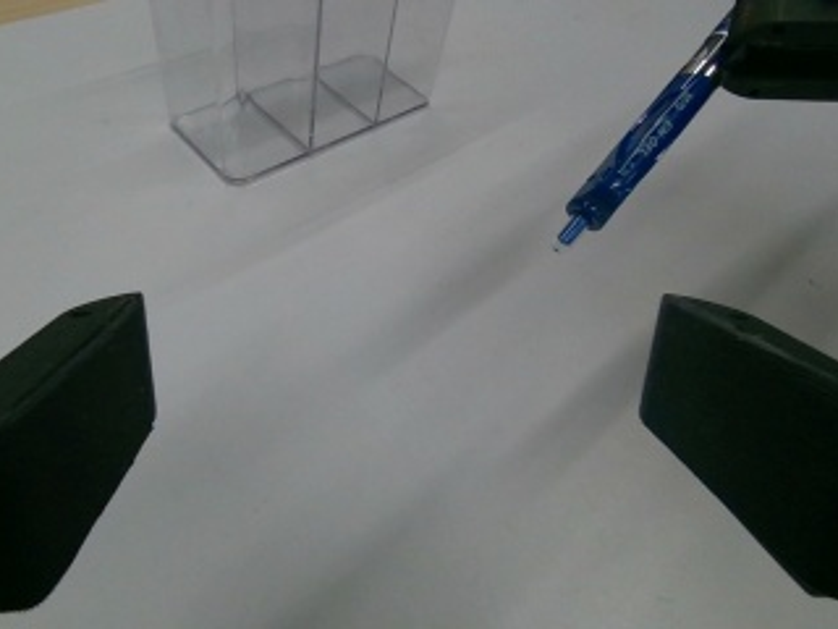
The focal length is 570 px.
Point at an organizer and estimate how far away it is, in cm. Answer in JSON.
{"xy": [294, 72], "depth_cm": 22.9}
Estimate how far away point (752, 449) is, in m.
0.078
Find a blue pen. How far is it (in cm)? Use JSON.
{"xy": [629, 163], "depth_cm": 15.2}
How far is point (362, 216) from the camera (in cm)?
24.8
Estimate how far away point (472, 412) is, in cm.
19.5
